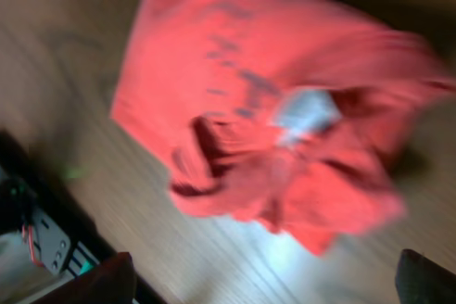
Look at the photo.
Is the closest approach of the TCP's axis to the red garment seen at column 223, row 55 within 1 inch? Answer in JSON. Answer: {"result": false}
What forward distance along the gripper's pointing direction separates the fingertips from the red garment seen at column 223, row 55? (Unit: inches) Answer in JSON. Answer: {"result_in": 5.1}
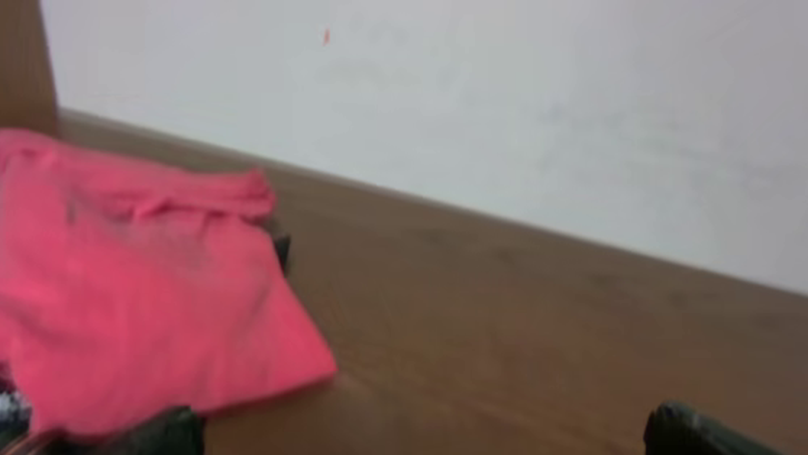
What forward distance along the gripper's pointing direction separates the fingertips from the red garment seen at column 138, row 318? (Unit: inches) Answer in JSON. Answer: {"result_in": 5.4}
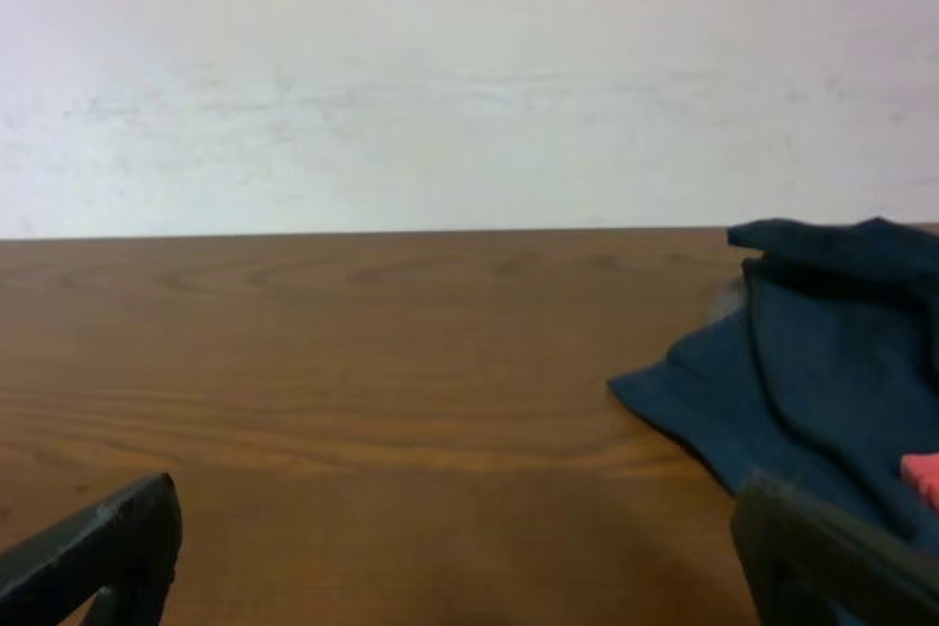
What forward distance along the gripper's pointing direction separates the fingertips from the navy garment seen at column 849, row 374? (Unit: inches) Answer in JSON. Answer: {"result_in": 8.4}
